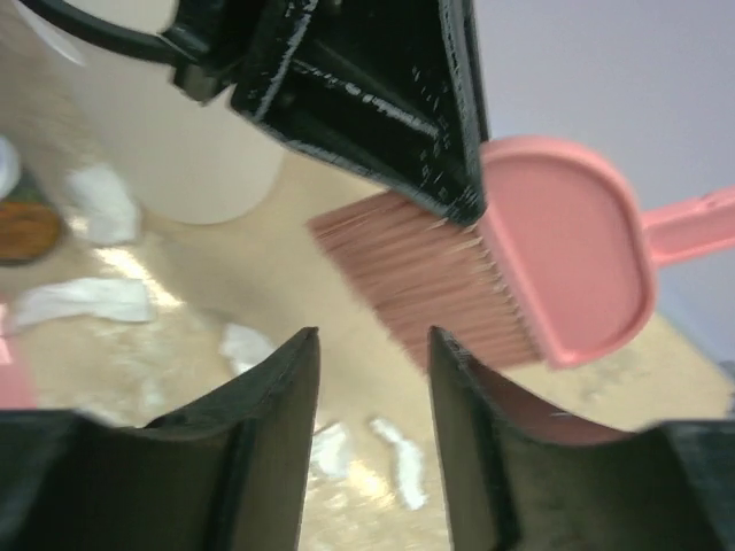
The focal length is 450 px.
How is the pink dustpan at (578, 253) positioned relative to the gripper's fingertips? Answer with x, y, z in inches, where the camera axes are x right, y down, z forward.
(3.0, -1.1, 0.7)

